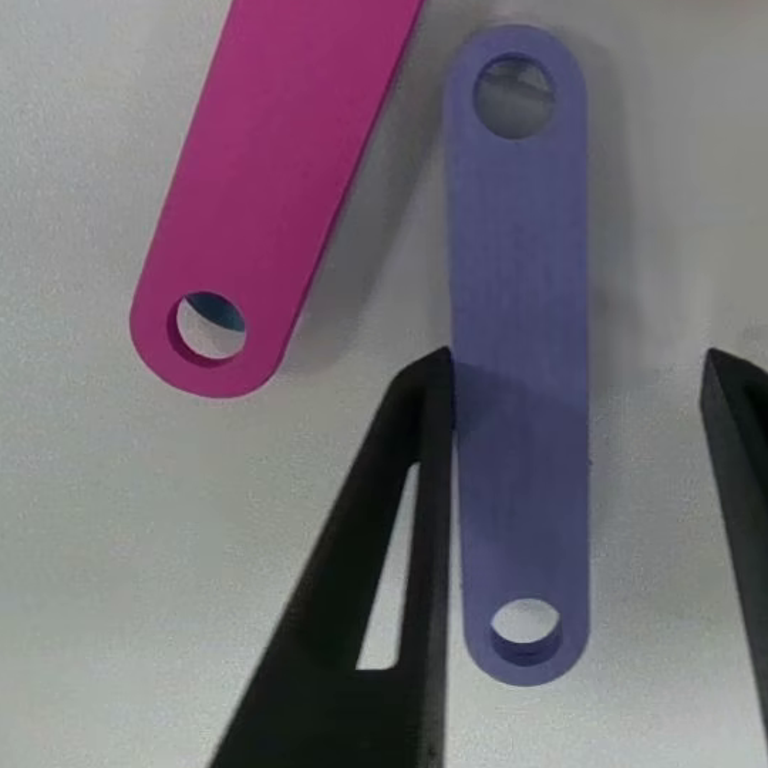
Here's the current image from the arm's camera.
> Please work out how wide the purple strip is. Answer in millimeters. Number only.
18
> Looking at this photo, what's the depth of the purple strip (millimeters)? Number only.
119
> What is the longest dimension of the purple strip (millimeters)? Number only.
87
